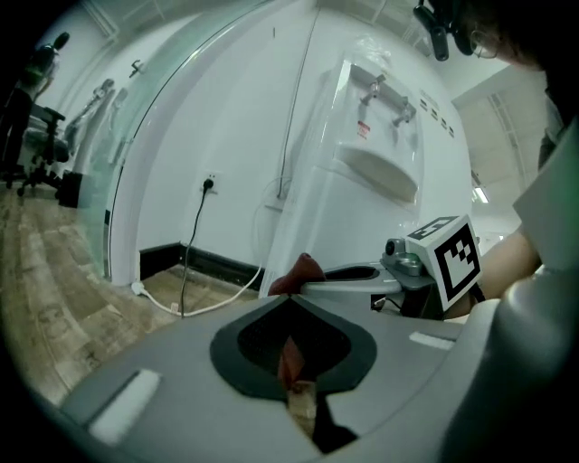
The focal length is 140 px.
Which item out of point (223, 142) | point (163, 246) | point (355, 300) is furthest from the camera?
point (223, 142)

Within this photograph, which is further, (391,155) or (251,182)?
(251,182)

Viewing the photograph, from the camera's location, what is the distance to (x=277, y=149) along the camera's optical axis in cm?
50.0

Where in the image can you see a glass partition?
[102,185]

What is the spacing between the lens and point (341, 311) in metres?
0.07

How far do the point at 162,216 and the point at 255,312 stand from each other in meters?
0.69

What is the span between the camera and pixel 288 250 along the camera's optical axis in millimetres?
222

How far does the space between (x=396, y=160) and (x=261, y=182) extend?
1.457 ft

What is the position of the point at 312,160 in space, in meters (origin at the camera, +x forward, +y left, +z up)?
(0.221, -0.042, 0.118)

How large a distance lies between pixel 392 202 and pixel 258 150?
493 mm

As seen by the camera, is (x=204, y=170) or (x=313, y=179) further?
(x=204, y=170)

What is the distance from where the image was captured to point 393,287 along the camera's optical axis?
0.313ft

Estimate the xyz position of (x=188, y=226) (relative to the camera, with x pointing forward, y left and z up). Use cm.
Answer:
(50.6, 42.5, 0.8)

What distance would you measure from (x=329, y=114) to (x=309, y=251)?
0.26 meters

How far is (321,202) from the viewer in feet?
0.72

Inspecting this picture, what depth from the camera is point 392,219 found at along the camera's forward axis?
241 mm

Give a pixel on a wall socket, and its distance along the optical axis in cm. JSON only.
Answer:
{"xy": [210, 184], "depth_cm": 48.9}

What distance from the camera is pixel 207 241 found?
514 millimetres

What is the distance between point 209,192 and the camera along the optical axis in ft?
1.64
